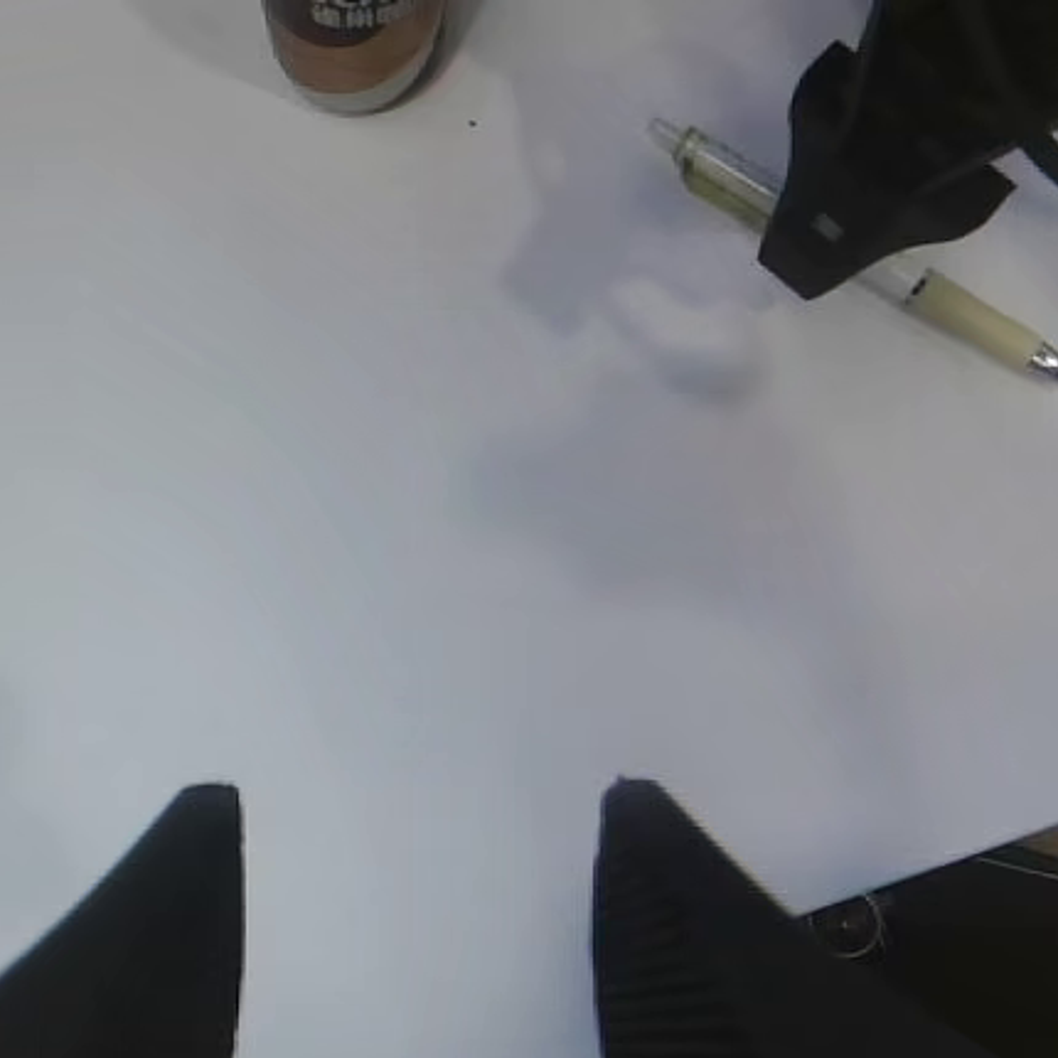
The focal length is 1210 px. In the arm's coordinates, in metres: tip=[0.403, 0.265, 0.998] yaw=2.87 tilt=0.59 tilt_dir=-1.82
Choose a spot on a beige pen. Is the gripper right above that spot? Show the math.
Beige pen: at (714, 171)
Going straight down, the gripper lands at: (415, 840)
Offset right in the image ≈ 0.090 m
Offset up in the image ≈ 0.201 m
Image right, in the arm's axes = (cos(yaw), sin(yaw)) = (cos(2.87), sin(2.87)) = (-0.963, 0.268)
Image up, in the arm's axes = (-sin(yaw), cos(yaw)) = (-0.268, -0.963)
Move = offset right * image right + offset up * image up = 0.090 * (-0.963, 0.268) + 0.201 * (-0.268, -0.963) = (-0.141, -0.169) m
New position = tip + move = (0.403, 0.265) + (-0.141, -0.169) = (0.262, 0.096) m
Distance to move = sqrt((-0.141)^2 + (-0.169)^2) = 0.220 m
Lined up (within 0.02 m)? 0.220 >= 0.02, so no
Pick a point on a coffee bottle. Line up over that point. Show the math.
Coffee bottle: at (353, 55)
Going straight down, the gripper lands at: (415, 840)
Offset right in the image ≈ -0.019 m
Offset up in the image ≈ 0.219 m
Image right, in the arm's axes = (cos(yaw), sin(yaw)) = (cos(2.87), sin(2.87)) = (-0.963, 0.268)
Image up, in the arm's axes = (-sin(yaw), cos(yaw)) = (-0.268, -0.963)
Move = offset right * image right + offset up * image up = -0.019 * (-0.963, 0.268) + 0.219 * (-0.268, -0.963) = (-0.040, -0.216) m
New position = tip + move = (0.403, 0.265) + (-0.040, -0.216) = (0.363, 0.049) m
Distance to move = sqrt((-0.040)^2 + (-0.216)^2) = 0.220 m
Lined up before the move (within 0.02 m)? 0.220 >= 0.02, so no
